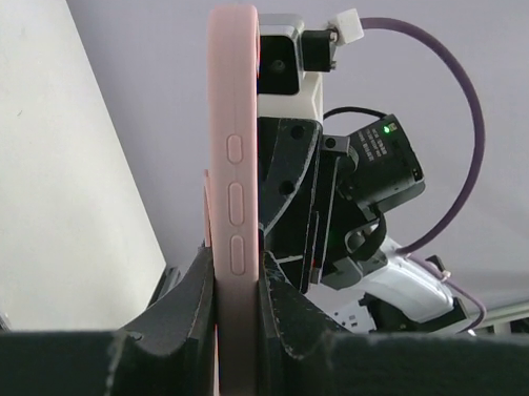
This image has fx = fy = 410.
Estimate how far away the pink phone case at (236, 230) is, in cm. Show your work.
Real span ~ 1.2 cm
Edges: (209, 230), (257, 230)
Apparent span = 257 - 209 = 48 px
Depth = focal length * real span / apparent span = 410 * 1.2 / 48 = 10.2 cm
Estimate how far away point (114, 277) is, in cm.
59.6
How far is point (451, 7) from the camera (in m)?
0.713
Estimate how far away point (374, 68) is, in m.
0.754
